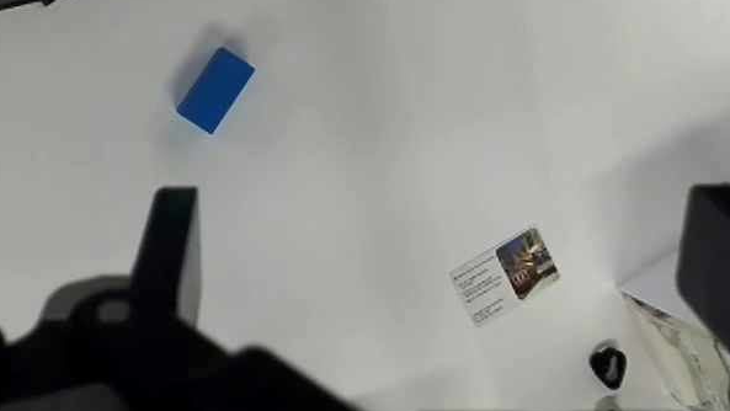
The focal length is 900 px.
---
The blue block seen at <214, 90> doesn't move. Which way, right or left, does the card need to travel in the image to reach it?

left

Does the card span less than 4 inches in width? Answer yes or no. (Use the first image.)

Yes.

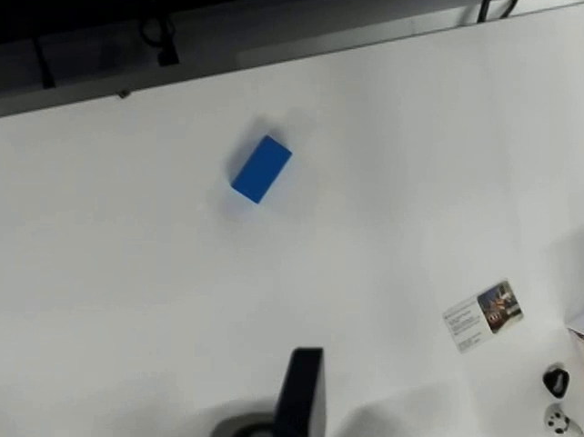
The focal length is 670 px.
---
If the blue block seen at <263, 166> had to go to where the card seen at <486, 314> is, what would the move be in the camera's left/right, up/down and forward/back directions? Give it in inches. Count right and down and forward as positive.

+9.0, +5.8, +3.8

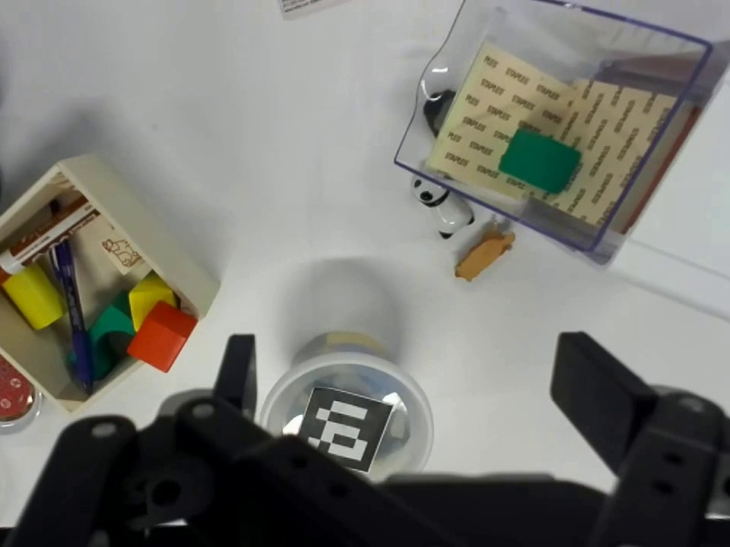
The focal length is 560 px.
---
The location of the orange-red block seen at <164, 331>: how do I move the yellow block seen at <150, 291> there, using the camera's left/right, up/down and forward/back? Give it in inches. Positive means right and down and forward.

+0.6, +1.0, -0.9

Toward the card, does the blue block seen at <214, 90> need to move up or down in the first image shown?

down

